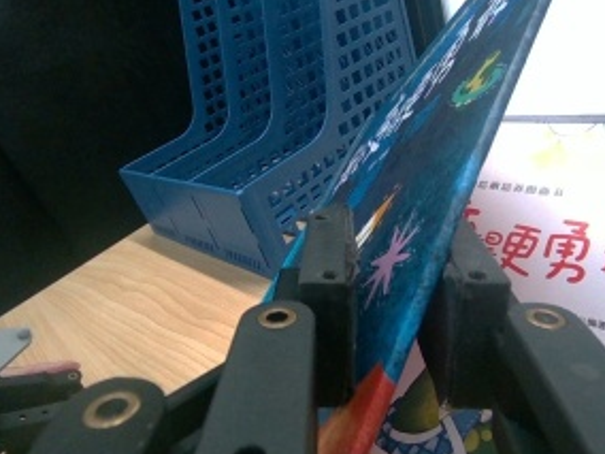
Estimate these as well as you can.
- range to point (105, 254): 586 mm.
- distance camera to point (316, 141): 407 mm.
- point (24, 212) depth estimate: 1118 mm.
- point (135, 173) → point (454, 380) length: 488 mm.
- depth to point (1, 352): 221 mm.
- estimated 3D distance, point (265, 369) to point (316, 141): 357 mm.
